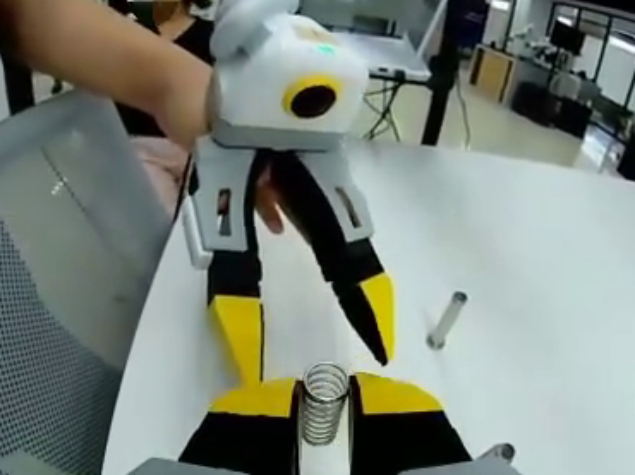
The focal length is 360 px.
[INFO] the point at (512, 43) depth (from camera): 436.3 centimeters
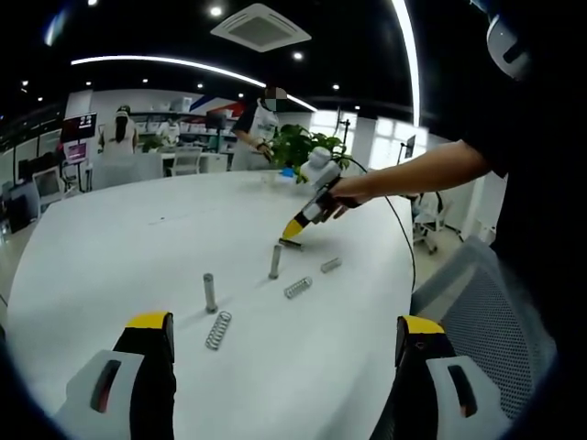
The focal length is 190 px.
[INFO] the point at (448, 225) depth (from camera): 378.8 centimeters
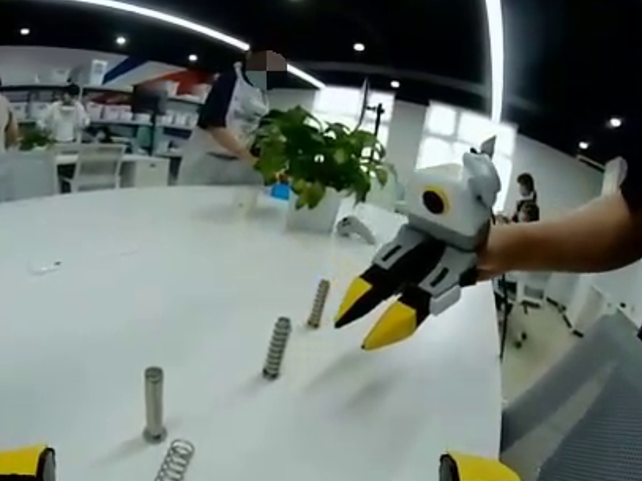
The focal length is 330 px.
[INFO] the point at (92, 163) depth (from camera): 227.6 centimeters
